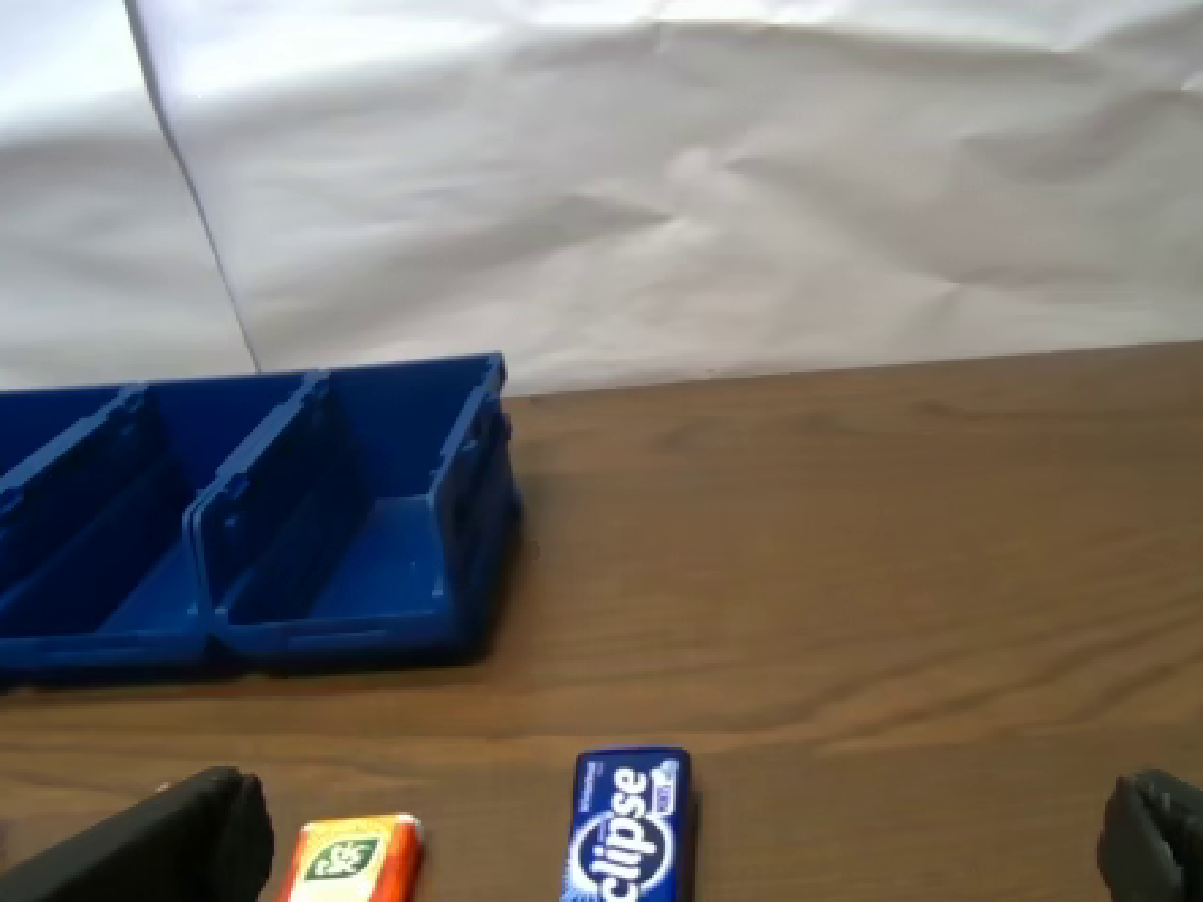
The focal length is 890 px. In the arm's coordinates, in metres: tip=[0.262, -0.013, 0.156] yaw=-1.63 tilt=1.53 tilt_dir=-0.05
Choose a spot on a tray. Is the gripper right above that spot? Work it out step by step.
Tray: at (191, 531)
Going straight down, the gripper lands: below the picture
Offset right in the picture ~ -0.208 m
Offset up in the picture ~ 0.211 m
Picture right, in the arm's axes = (cos(yaw), sin(yaw)) = (cos(-1.63), sin(-1.63)) = (-0.059, -0.998)
Picture up, in the arm's axes = (-sin(yaw), cos(yaw)) = (0.998, -0.059)
Move = offset right * picture right + offset up * picture up = -0.208 * (-0.059, -0.998) + 0.211 * (0.998, -0.059) = (0.223, 0.195) m
Goal = tip + move = (0.262, -0.013) + (0.223, 0.195) = (0.485, 0.182) m
Length of the move = sqrt(0.223**2 + 0.195**2) = 0.296 m
Lined up (within 0.02 m)? 0.296 >= 0.02, so no
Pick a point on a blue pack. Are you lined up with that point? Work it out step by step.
Blue pack: at (625, 857)
Going straight down, the gripper lands: below the picture
Offset right in the picture ~ -0.036 m
Offset up in the picture ~ 0.100 m
Picture right, in the arm's axes = (cos(yaw), sin(yaw)) = (cos(-1.63), sin(-1.63)) = (-0.059, -0.998)
Picture up, in the arm's axes = (-sin(yaw), cos(yaw)) = (0.998, -0.059)
Move = offset right * picture right + offset up * picture up = -0.036 * (-0.059, -0.998) + 0.100 * (0.998, -0.059) = (0.102, 0.030) m
Goal = tip + move = (0.262, -0.013) + (0.102, 0.030) = (0.364, 0.017) m
Length of the move = sqrt(0.102**2 + 0.030**2) = 0.106 m
Lined up (within 0.02 m)? 0.106 >= 0.02, so no
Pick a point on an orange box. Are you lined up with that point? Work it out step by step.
Orange box: at (338, 892)
Going straight down, the gripper lands: below the picture
Offset right in the picture ~ -0.123 m
Offset up in the picture ~ 0.095 m
Picture right, in the arm's axes = (cos(yaw), sin(yaw)) = (cos(-1.63), sin(-1.63)) = (-0.059, -0.998)
Picture up, in the arm's axes = (-sin(yaw), cos(yaw)) = (0.998, -0.059)
Move = offset right * picture right + offset up * picture up = -0.123 * (-0.059, -0.998) + 0.095 * (0.998, -0.059) = (0.102, 0.117) m
Goal = tip + move = (0.262, -0.013) + (0.102, 0.117) = (0.364, 0.104) m
Length of the move = sqrt(0.102**2 + 0.117**2) = 0.155 m
Lined up (within 0.02 m)? 0.155 >= 0.02, so no
